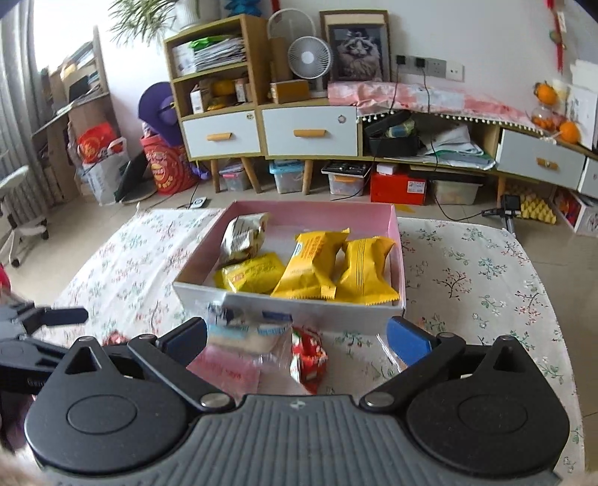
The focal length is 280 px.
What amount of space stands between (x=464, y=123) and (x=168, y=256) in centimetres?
107.9

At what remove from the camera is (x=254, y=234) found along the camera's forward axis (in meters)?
0.36

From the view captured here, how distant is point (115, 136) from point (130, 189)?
354 mm

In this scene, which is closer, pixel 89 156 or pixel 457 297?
pixel 457 297

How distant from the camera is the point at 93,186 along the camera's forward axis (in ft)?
4.44

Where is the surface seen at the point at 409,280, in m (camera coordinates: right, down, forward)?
(0.137, 0.032, 0.319)

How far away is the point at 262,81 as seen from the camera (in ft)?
3.08

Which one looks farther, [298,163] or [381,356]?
[298,163]

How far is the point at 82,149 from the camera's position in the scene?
47.84 inches

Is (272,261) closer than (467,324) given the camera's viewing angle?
No

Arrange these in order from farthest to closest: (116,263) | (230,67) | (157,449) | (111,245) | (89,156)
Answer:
(89,156)
(230,67)
(111,245)
(116,263)
(157,449)

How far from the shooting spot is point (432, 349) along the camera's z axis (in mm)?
83

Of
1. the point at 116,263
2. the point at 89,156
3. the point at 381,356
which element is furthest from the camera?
the point at 89,156

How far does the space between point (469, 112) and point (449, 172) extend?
9.97 inches

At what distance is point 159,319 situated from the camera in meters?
0.31

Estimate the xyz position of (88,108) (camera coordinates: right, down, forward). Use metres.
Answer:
(-1.336, -0.942, 1.225)

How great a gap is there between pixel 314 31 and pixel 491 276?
3.682 ft

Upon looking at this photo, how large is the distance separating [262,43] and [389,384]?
3.946ft

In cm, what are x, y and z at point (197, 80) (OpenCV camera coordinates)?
(-44.5, -78.4, 102.2)

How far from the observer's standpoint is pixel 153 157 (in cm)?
123.8

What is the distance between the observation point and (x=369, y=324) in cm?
25.4

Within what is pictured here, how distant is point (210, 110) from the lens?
102.7 centimetres

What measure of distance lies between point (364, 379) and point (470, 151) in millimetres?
970
